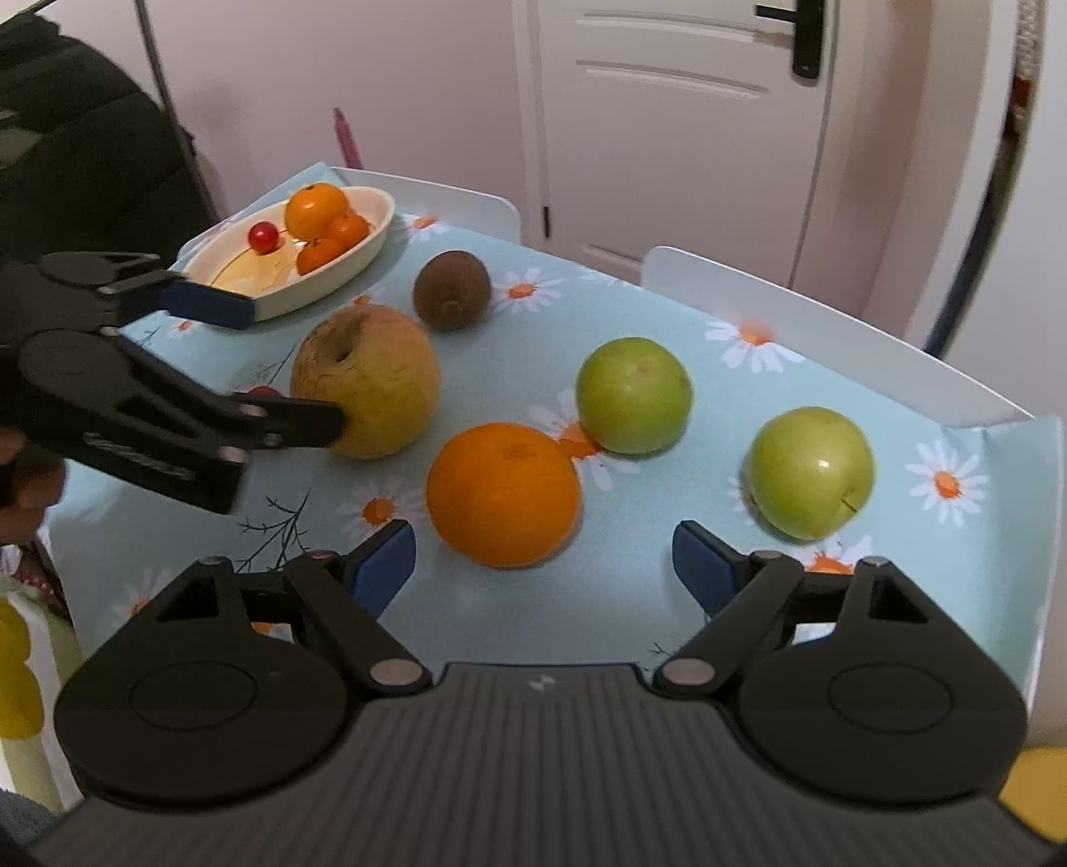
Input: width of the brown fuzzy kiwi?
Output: 1.9 inches
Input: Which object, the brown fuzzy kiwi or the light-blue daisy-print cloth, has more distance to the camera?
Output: The brown fuzzy kiwi
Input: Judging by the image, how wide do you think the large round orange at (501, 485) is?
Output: 2.3 inches
